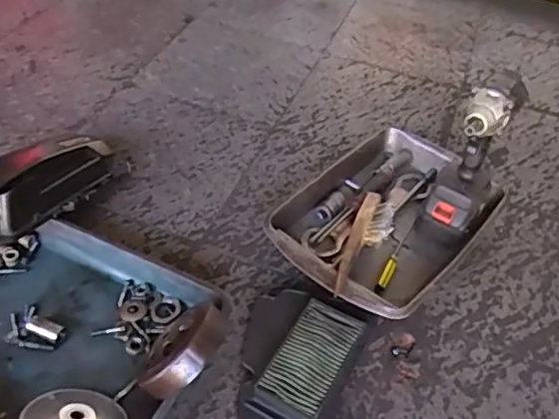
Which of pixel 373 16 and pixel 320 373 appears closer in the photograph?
pixel 320 373

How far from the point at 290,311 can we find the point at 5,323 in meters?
0.353

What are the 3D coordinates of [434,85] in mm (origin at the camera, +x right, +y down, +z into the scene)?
(313, -251, 1202)

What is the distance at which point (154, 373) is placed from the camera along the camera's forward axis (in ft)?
2.054

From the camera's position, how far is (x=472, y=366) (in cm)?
75.6

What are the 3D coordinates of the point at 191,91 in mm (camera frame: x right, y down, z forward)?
(-166, -222, 1118)

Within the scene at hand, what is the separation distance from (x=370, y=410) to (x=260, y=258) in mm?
259

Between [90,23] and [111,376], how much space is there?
82.5cm

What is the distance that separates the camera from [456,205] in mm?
867

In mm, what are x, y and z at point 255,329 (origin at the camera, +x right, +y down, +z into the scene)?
(-31, 154, 763)

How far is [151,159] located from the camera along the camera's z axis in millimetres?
969

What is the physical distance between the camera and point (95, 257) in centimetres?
80.2

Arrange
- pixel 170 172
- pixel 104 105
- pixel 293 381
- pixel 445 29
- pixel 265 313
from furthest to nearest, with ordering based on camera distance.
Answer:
1. pixel 445 29
2. pixel 104 105
3. pixel 170 172
4. pixel 265 313
5. pixel 293 381

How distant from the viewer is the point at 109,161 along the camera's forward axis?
906 mm

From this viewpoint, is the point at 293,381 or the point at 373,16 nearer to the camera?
the point at 293,381

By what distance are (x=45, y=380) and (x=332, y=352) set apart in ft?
1.099

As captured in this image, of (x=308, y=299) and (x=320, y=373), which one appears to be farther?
(x=308, y=299)

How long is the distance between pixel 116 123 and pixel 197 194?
8.91 inches

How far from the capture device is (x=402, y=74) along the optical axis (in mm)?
1221

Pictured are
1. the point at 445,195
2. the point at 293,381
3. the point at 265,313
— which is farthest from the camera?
the point at 445,195

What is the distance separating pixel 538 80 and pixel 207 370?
0.936 m

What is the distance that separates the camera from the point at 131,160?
0.954 metres

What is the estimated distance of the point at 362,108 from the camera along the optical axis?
1124 mm
